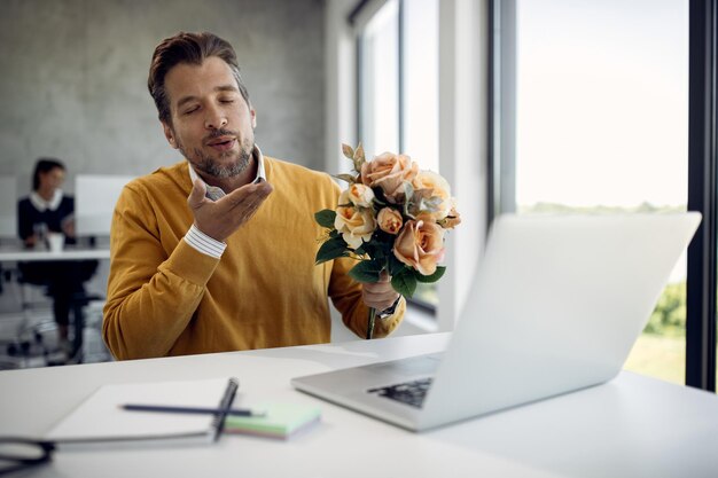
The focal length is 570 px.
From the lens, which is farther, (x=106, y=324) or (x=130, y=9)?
(x=130, y=9)

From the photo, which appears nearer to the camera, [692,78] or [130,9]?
[692,78]

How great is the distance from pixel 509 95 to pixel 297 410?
2.45 meters

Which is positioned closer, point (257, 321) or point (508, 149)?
point (257, 321)

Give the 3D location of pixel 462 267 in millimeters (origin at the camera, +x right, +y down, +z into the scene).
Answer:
(524, 145, 2893)

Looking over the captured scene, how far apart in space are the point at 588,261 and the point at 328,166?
200 inches

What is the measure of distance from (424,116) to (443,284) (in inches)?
44.1

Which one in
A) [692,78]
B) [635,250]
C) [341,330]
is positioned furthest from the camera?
[341,330]

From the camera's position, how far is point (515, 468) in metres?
0.56

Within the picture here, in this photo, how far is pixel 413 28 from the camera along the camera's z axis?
3.69 metres

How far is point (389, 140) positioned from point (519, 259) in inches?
151

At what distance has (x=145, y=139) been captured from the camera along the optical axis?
17.1 ft

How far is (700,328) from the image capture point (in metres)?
1.67

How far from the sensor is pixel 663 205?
1843 millimetres

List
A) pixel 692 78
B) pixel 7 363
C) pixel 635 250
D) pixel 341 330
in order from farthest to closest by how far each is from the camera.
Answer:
pixel 7 363, pixel 341 330, pixel 692 78, pixel 635 250

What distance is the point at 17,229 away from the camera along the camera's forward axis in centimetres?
494

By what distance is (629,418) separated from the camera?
2.30 ft

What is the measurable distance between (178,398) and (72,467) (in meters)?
0.14

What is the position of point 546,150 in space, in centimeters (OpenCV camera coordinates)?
(81, -38, 249)

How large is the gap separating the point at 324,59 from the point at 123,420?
542cm

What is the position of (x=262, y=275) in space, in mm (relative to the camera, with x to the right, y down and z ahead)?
(-234, 88, 1382)

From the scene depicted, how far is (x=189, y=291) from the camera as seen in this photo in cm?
108

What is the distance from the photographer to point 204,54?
139 cm
